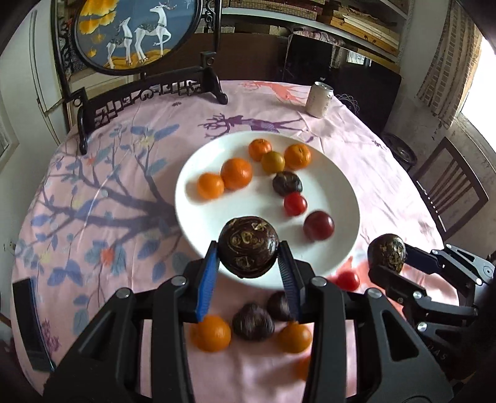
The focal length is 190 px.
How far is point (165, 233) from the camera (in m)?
0.22
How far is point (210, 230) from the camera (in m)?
0.23
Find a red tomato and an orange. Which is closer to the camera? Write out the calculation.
Red tomato: pixel (295, 203), depth ≈ 23.7 cm
Orange: pixel (210, 335), depth ≈ 13.4 cm
Comparison: 13.4 < 23.7
Answer: orange
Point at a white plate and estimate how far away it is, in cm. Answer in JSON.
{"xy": [328, 191], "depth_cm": 28.3}
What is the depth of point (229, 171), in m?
0.24
